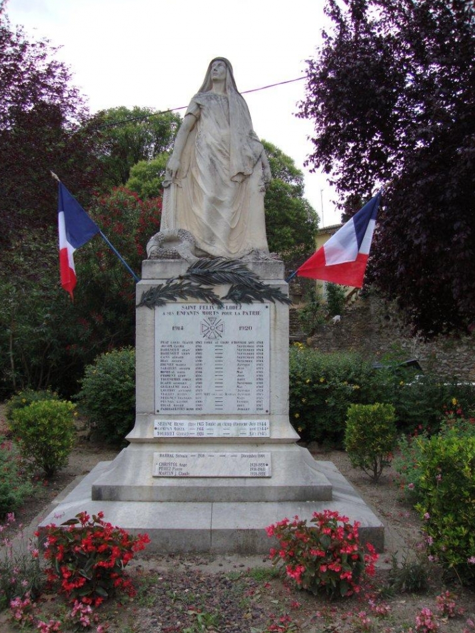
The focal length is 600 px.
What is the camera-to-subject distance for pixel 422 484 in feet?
13.7

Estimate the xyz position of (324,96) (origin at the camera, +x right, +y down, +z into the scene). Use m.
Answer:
(1.29, -3.27, 8.86)

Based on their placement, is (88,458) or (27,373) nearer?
(88,458)

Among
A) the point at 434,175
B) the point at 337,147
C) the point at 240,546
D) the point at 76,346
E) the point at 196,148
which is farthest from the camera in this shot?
the point at 76,346

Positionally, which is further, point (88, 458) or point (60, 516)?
point (88, 458)

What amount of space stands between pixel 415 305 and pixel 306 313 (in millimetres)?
12044

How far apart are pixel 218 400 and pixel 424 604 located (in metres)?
2.31

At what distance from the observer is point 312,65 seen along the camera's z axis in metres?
9.23

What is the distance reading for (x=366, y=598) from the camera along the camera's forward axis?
149 inches

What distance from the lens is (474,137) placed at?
727 cm

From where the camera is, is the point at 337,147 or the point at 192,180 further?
the point at 337,147

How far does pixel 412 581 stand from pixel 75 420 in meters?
8.26

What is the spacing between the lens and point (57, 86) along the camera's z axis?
10471 millimetres

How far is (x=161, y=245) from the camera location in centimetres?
554

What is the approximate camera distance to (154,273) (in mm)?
5391

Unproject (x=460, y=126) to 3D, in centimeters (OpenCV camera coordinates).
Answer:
(285, -244, 766)

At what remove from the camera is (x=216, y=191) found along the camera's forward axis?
5.65 metres

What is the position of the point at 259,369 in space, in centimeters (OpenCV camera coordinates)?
(20, 47, 532)

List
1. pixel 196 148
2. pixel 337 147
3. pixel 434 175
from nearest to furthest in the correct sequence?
pixel 196 148 → pixel 434 175 → pixel 337 147

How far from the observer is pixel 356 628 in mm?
3457

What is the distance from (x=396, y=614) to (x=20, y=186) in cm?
870

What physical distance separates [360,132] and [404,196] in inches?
55.2

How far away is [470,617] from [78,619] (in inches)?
92.0
